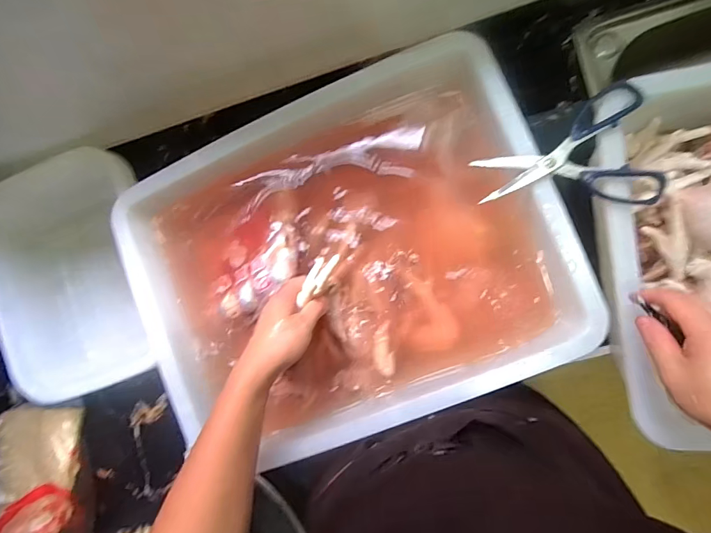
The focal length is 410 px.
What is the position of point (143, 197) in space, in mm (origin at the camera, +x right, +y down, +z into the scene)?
(-258, -84, 500)

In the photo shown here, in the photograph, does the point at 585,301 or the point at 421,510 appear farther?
the point at 585,301

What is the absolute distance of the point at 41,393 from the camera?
0.52 m

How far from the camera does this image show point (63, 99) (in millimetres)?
626

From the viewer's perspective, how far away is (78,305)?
60.7 centimetres

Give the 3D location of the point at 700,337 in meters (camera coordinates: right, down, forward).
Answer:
(0.277, 0.057, 0.330)

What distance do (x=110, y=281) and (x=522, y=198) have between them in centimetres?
62.3

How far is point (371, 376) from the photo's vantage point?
0.52 m

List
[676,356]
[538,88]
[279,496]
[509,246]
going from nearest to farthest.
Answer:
[676,356] → [509,246] → [538,88] → [279,496]

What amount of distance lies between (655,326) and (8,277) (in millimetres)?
729

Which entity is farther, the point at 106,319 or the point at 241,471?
the point at 106,319

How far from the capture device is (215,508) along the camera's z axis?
0.34m

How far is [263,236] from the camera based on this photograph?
0.56 metres

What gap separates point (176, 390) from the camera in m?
0.49

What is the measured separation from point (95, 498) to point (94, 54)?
66.8cm

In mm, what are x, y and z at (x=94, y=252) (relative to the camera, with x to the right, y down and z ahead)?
(-409, -23, 644)

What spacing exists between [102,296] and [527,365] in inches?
24.34

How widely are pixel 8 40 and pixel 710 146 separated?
2.930ft

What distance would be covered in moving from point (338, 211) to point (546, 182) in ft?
0.80

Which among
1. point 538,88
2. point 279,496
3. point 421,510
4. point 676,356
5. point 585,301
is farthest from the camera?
point 279,496

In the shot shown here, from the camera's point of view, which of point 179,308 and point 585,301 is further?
point 179,308

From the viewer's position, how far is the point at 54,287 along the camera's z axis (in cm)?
58.2

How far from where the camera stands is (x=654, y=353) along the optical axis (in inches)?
14.08
